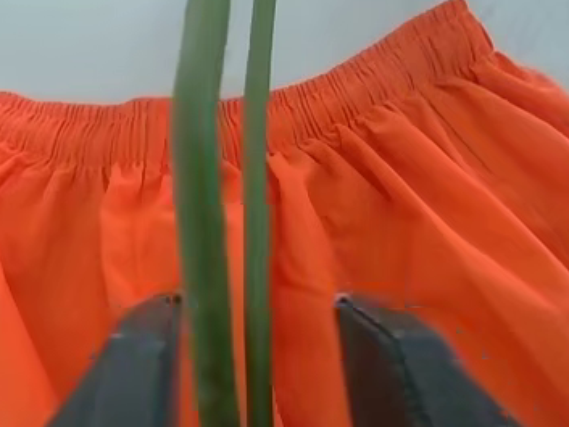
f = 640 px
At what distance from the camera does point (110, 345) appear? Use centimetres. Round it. Roughly 7 cm.
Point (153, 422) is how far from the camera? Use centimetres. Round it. Maybe 6 cm.
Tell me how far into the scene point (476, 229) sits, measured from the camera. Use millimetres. Depth: 223 mm.
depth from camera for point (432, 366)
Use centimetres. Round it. About 7 cm.
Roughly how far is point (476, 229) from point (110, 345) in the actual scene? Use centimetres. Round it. It's about 17 cm.
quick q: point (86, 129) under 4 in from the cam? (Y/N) N
